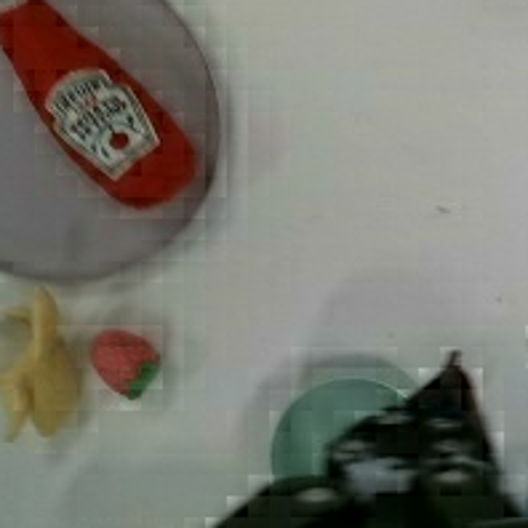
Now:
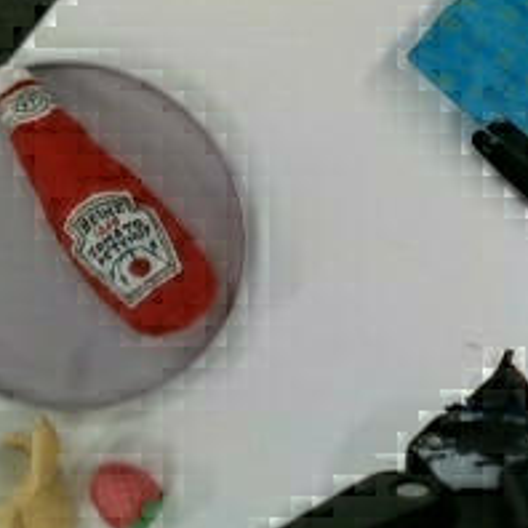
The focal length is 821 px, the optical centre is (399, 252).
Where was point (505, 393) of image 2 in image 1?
on the gripper
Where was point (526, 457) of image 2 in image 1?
on the gripper
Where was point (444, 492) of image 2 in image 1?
on the gripper
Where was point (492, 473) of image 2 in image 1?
on the gripper
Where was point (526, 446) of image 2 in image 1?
on the gripper
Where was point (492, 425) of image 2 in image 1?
on the gripper
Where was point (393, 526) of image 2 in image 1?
on the gripper
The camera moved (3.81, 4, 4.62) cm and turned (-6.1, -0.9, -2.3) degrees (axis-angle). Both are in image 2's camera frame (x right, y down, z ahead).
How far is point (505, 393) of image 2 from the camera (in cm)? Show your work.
In image 1: it moves with the camera, so can't triangulate
Depth ≈ 15.3 cm
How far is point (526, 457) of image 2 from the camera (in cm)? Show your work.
In image 1: it moves with the camera, so can't triangulate
Depth ≈ 11.8 cm
